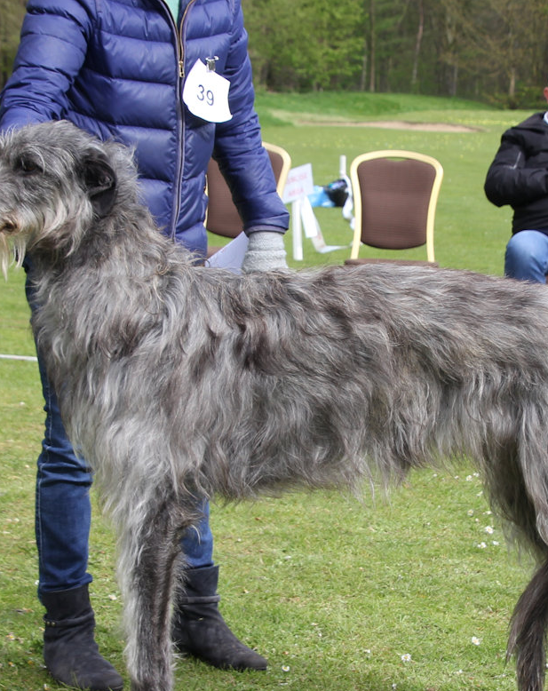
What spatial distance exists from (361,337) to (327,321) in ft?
0.38

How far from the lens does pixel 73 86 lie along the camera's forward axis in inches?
133

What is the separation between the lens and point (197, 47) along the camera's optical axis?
350 cm

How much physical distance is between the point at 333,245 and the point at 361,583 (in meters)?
10.0

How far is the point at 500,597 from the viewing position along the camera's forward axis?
423 centimetres

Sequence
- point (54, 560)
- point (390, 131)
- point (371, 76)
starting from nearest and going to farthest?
1. point (54, 560)
2. point (390, 131)
3. point (371, 76)

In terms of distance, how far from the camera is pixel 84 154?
293cm

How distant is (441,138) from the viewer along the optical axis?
31.9 metres

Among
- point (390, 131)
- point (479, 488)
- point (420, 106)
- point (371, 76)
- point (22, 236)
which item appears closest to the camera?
point (22, 236)

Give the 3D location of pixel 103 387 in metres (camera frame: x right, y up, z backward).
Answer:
(-0.50, -0.12, -3.03)

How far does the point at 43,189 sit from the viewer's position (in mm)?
2883

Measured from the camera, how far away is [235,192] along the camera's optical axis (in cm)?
397

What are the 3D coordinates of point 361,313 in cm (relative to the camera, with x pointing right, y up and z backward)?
(26, 10, -305)

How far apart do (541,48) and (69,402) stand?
5423 centimetres

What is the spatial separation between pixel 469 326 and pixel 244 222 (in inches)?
49.6

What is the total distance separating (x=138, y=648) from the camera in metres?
3.08

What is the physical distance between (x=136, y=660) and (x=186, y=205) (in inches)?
59.3

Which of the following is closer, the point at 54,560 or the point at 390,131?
the point at 54,560

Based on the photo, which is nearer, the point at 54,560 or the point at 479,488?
the point at 54,560

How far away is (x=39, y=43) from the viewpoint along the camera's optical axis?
126 inches

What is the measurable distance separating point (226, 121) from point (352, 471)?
4.46 feet

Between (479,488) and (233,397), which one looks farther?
(479,488)

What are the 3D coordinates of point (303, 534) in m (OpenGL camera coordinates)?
(0.14, -0.89, -4.92)
